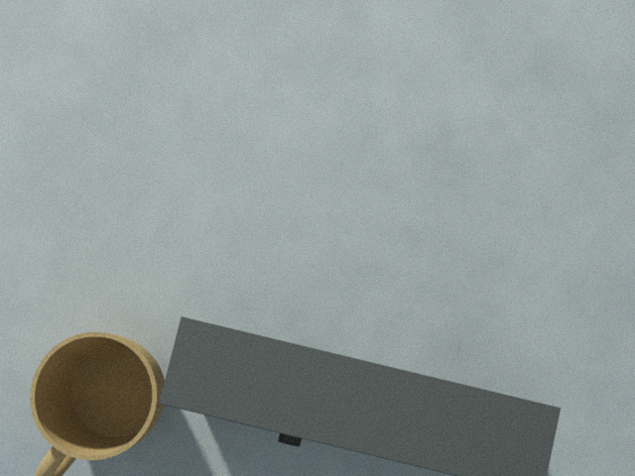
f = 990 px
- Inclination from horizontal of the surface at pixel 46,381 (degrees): 89
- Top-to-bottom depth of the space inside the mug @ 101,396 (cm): 6
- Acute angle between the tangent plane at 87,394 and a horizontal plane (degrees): 0
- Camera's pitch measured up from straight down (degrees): 7
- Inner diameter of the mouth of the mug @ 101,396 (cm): 7
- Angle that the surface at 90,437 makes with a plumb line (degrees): 9
